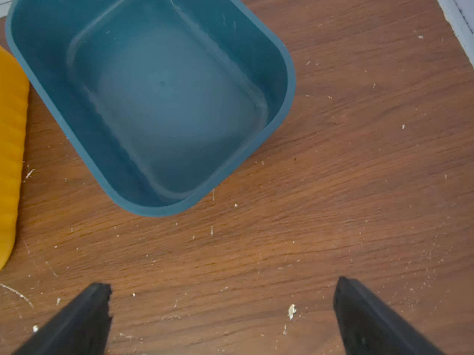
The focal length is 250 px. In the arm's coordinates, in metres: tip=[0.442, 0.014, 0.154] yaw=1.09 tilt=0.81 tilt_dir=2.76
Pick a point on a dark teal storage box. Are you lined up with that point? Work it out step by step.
Dark teal storage box: at (159, 71)
Spot straight below the gripper: (229, 269)
Gap right in the image ≈ -0.070 m
Gap up in the image ≈ 0.181 m
Image right, in the arm's axes = (cos(yaw), sin(yaw)) = (cos(1.09), sin(1.09)) = (0.462, 0.887)
Image up, in the arm's axes = (-sin(yaw), cos(yaw)) = (-0.887, 0.462)
Move = gap right * image right + gap up * image up = -0.070 * (0.462, 0.887) + 0.181 * (-0.887, 0.462) = (-0.193, 0.022) m
Target = tip + move = (0.442, 0.014) + (-0.193, 0.022) = (0.249, 0.036) m
Distance to move = sqrt((-0.193)^2 + 0.022^2) = 0.194 m
Lined up (within 0.02 m)? 0.194 >= 0.02, so no
